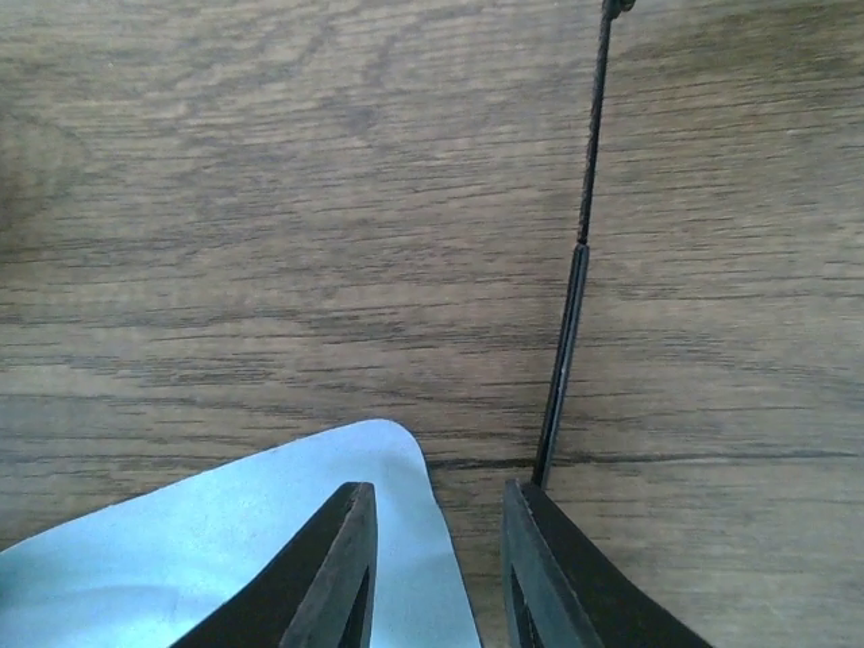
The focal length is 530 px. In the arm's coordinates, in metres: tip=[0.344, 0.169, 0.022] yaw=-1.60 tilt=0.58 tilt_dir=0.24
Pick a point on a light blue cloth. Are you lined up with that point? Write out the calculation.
Light blue cloth: pixel (127, 574)
Where the gripper would land: (447, 501)
Error right in the picture ≈ -0.073 m
Error up in the picture ≈ -0.019 m
Picture right, in the arm's axes = (cos(yaw), sin(yaw)) = (cos(-1.60), sin(-1.60)) = (-0.029, -1.000)
Picture up, in the arm's axes = (-sin(yaw), cos(yaw)) = (1.000, -0.029)
Move = error right × picture right + error up × picture up = -0.073 × (-0.029, -1.000) + (-0.019) × (1.000, -0.029) = (-0.017, 0.074) m
Target = tip + move = (0.344, 0.169) + (-0.017, 0.074) = (0.327, 0.243) m
Distance to move = √((-0.017)² + 0.074²) = 0.076 m
Lined up (within 0.02 m)? 0.076 ≥ 0.02, so no
